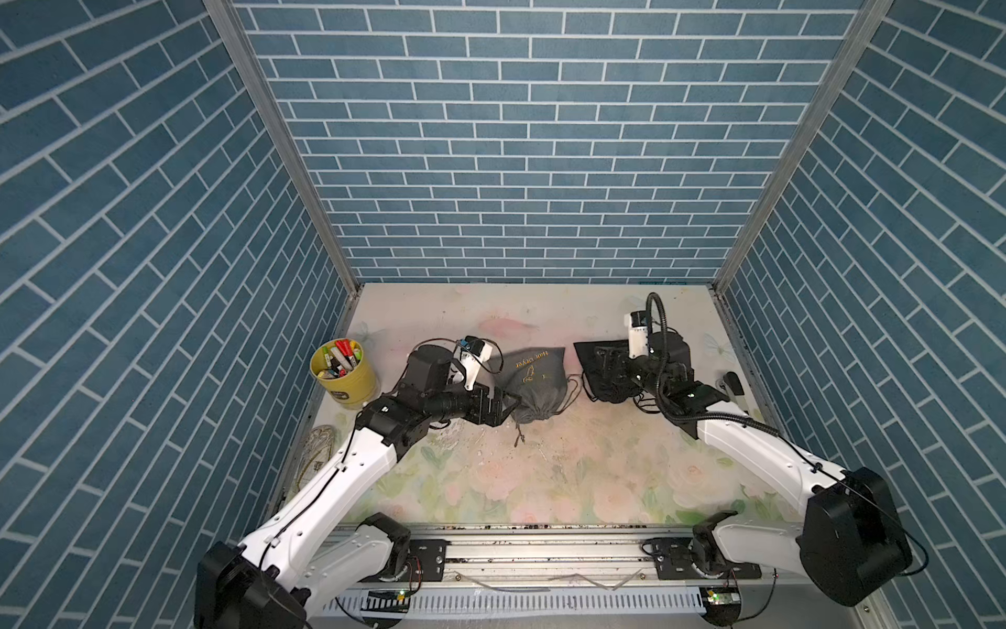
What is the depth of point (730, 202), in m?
1.047
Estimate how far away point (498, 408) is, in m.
0.657
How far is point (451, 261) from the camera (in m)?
1.206
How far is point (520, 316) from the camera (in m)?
1.168
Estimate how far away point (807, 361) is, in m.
0.907
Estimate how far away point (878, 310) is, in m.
0.732
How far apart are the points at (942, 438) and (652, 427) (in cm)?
48.4
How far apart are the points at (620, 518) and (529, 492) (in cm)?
19.5
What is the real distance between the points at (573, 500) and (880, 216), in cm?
81.9
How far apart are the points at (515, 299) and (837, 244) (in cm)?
79.8
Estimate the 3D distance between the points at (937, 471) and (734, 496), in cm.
32.7
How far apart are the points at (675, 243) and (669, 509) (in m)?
0.734
